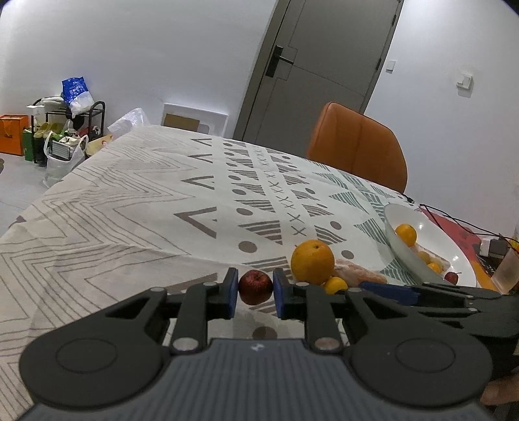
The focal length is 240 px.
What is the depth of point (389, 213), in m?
0.341
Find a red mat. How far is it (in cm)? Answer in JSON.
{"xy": [461, 230], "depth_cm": 59.9}
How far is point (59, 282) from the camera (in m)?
0.127
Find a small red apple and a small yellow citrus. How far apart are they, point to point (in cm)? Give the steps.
Small red apple: at (255, 287), depth ≈ 13.0 cm
Small yellow citrus: at (336, 285), depth ≈ 19.7 cm
Offset across the image ≈ 7.2 cm
Depth offset = 19.7 − 13.0 = 6.7 cm
Straight-line distance = √(offset across the image² + depth offset²) = √(7.2² + 6.7²) = 9.8 cm
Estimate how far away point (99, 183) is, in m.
0.234
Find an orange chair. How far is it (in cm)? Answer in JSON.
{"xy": [357, 146], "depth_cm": 81.4}
